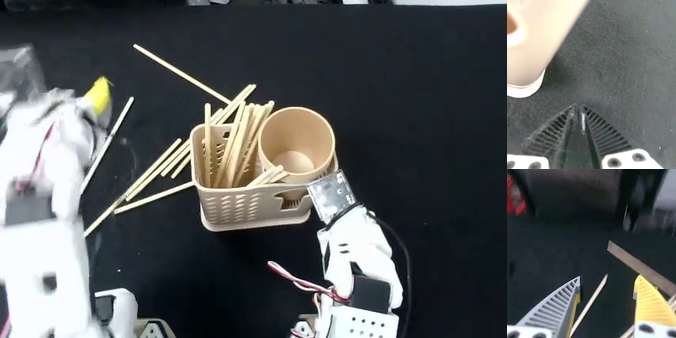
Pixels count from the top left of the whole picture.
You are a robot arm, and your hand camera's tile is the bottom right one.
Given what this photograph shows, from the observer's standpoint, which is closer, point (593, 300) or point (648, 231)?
point (593, 300)

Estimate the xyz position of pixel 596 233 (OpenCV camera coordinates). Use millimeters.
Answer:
(14, -53, 414)

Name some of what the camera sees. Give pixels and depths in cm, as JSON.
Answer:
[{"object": "single chopstick", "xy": [590, 302], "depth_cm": 30.2}, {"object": "flat wooden strip", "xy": [641, 269], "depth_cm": 35.0}]

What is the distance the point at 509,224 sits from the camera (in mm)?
431

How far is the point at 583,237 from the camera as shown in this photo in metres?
0.404

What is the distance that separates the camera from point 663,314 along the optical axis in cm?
8.5

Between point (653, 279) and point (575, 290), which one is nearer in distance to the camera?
point (575, 290)

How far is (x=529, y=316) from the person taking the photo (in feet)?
0.273

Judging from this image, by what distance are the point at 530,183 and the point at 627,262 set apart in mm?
420

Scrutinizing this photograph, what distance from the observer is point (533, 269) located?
0.349m

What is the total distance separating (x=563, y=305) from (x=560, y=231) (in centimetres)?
34.0

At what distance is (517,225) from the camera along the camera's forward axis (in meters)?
0.431

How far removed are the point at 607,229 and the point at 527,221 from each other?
219 millimetres

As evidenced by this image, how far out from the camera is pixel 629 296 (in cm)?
31.0

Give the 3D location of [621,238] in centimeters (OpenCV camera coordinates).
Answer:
(7.7, -3.8, 40.5)

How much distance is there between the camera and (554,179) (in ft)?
1.667

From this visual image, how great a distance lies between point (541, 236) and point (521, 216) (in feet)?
0.333

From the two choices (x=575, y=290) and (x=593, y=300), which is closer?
(x=575, y=290)
